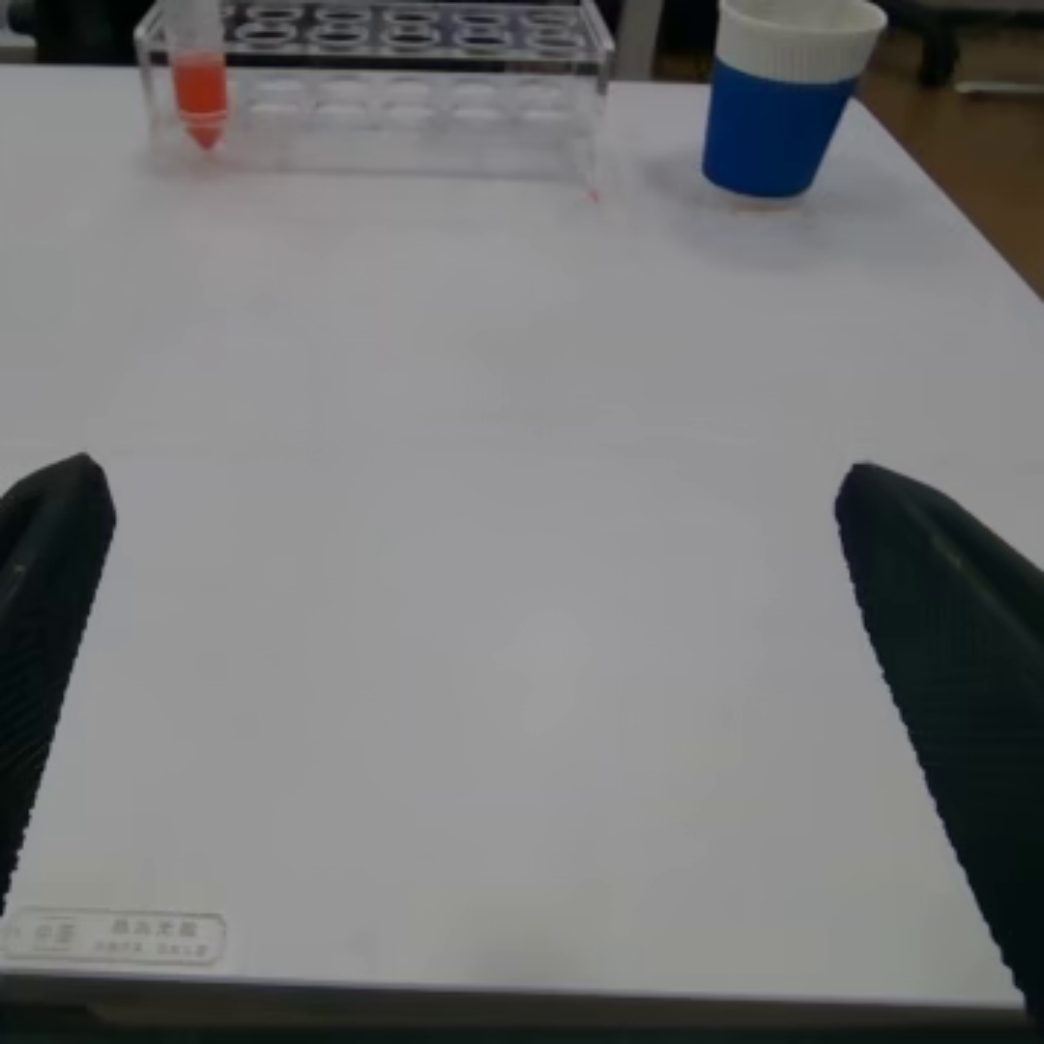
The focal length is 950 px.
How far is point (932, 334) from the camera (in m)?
0.413
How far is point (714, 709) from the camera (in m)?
0.269
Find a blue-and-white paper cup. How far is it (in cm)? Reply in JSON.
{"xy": [796, 44], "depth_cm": 43.0}
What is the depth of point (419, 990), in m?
0.213
